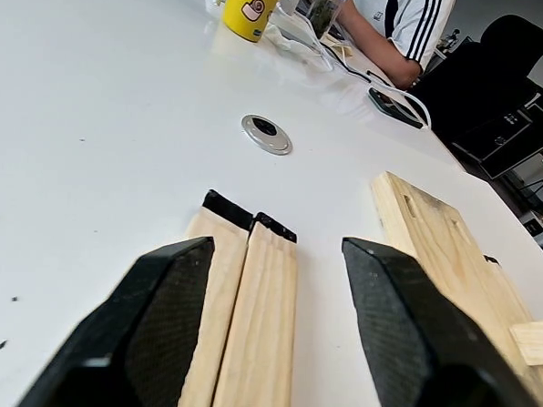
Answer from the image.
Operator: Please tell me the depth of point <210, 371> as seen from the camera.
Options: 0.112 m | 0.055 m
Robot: 0.112 m
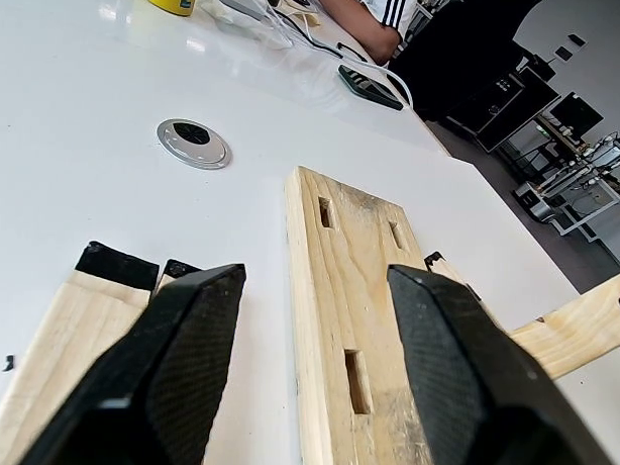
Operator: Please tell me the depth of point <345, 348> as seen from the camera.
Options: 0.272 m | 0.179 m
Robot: 0.179 m
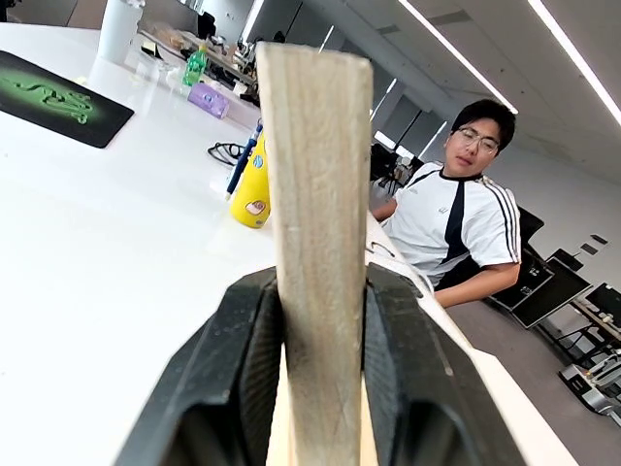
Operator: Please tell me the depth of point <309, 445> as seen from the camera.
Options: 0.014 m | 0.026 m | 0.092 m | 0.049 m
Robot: 0.092 m
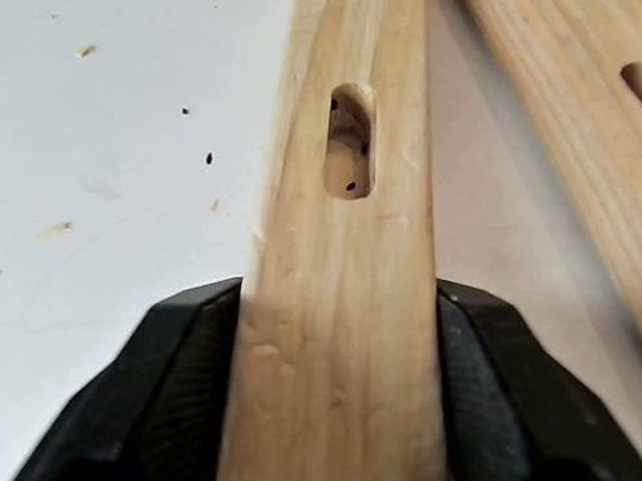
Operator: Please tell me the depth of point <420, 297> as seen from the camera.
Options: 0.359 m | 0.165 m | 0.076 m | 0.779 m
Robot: 0.076 m
